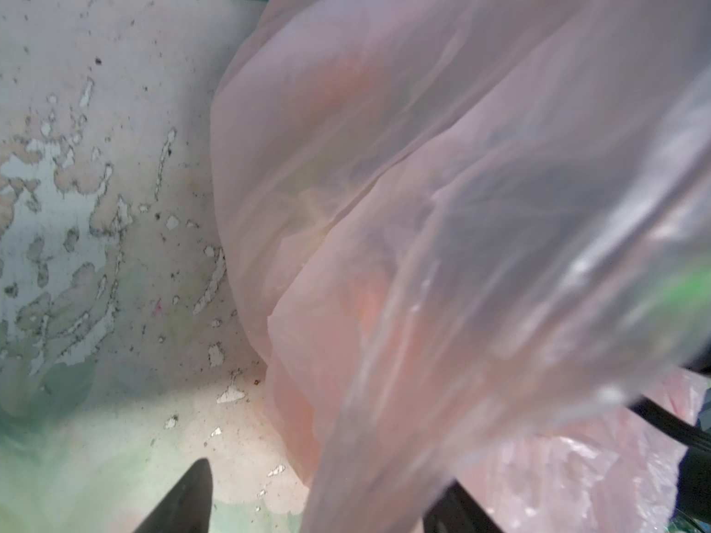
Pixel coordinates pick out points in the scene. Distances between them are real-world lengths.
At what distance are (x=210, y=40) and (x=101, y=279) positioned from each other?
0.155 m

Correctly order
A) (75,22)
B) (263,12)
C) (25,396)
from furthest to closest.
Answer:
(263,12), (75,22), (25,396)

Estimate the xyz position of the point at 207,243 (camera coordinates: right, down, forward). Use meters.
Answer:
(-0.092, -0.013, 0.180)

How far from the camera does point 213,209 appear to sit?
0.605 ft

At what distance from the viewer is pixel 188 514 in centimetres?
6.5

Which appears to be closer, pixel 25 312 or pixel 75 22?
pixel 25 312

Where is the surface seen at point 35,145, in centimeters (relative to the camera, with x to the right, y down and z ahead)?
(-16.7, -6.0, 14.5)

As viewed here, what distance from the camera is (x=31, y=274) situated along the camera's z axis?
0.447 ft

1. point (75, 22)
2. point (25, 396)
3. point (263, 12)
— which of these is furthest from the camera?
point (263, 12)

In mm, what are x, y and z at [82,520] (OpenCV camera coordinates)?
(-141, 122, 131)

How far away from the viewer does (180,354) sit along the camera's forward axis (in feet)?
0.538

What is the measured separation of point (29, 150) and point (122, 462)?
0.162 meters

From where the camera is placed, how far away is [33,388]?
13.0cm

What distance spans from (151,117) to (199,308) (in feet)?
0.357

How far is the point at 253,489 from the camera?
17.3 centimetres

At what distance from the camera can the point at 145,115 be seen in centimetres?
17.3

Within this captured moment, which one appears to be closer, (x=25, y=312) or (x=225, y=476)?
(x=25, y=312)

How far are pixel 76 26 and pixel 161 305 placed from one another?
152 mm

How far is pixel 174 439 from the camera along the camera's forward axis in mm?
156

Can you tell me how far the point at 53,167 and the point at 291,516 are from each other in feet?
0.769

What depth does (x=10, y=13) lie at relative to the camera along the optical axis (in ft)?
0.488

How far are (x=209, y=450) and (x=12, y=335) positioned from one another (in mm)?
115
